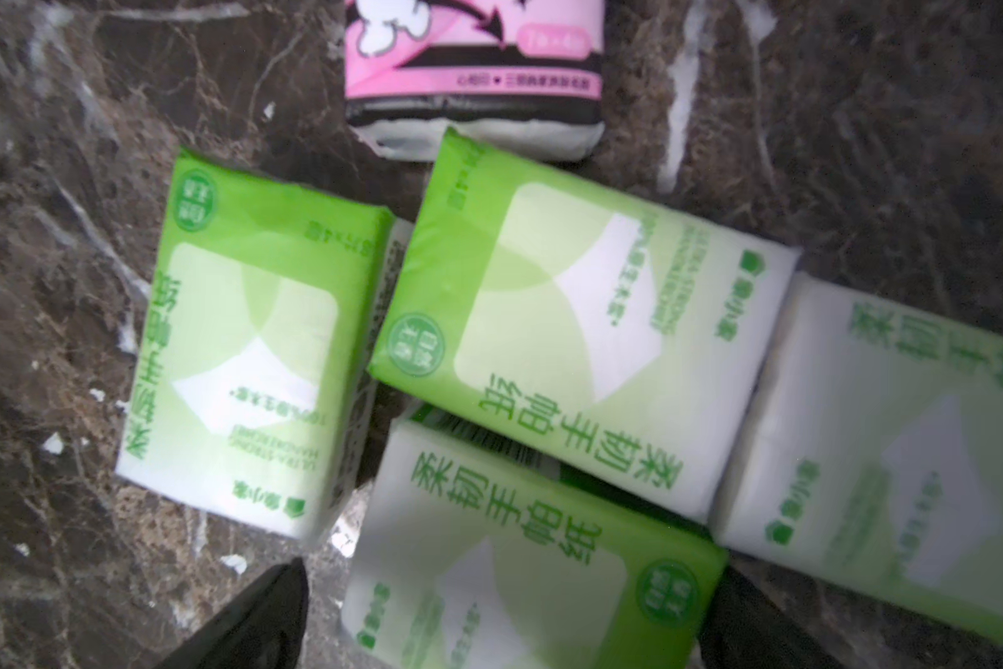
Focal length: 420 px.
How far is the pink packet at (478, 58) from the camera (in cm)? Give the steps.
True size ≈ 5.1 cm
Edges: (344, 58), (602, 58)
Size in the image = 602 - 344 = 258 px
Distance = focal length · true size / size in the image = 420 · 5.1 / 258 = 8.3 cm
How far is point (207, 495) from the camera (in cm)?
9.5
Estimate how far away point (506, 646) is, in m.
0.088
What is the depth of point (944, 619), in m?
0.077
